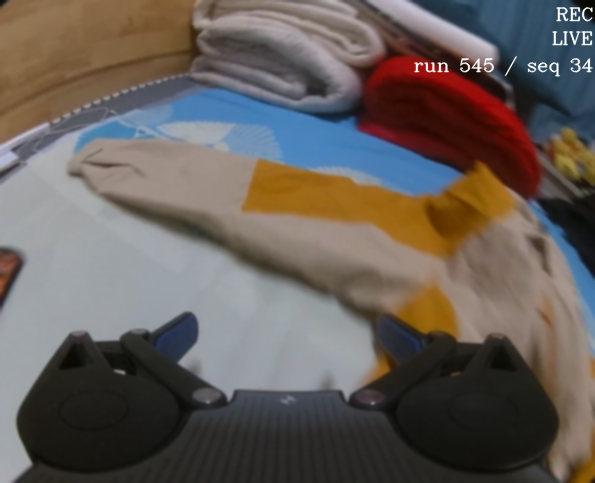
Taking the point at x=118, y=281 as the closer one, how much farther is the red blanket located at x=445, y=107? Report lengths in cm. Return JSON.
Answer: {"estimate_cm": 28.2}
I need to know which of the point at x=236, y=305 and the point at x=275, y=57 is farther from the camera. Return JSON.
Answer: {"estimate": "point at x=275, y=57"}
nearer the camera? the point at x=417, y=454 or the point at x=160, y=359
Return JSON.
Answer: {"estimate": "point at x=417, y=454"}
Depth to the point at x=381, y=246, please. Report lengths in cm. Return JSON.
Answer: {"estimate_cm": 28.9}
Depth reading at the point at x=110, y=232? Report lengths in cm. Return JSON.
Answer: {"estimate_cm": 27.8}
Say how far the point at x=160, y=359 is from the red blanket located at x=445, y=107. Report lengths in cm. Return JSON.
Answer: {"estimate_cm": 71.1}
